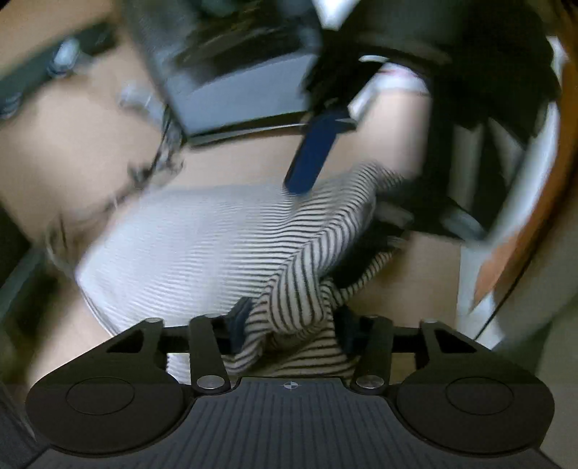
Comparing how far the point at <214, 423> and the point at <219, 176> are from the camera, the nearer is the point at <214, 423>.
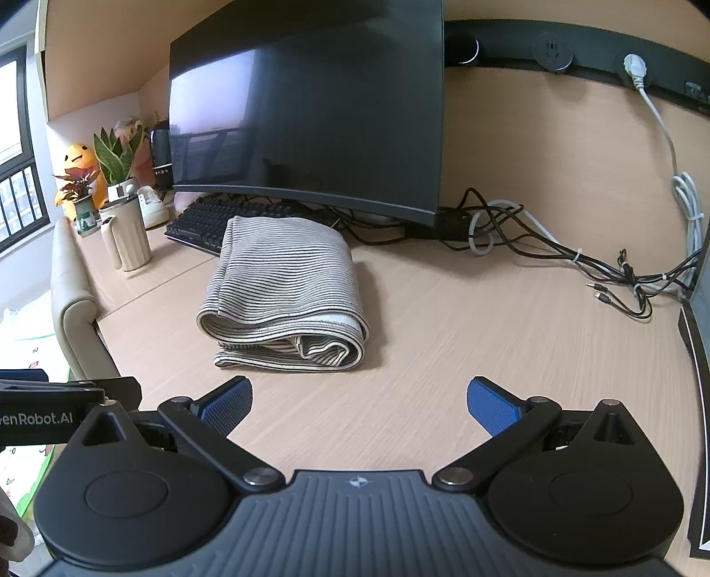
Comparing how far the striped garment near <284, 293> and the desk near <444, 311> are from the camera, the nearer is the striped garment.
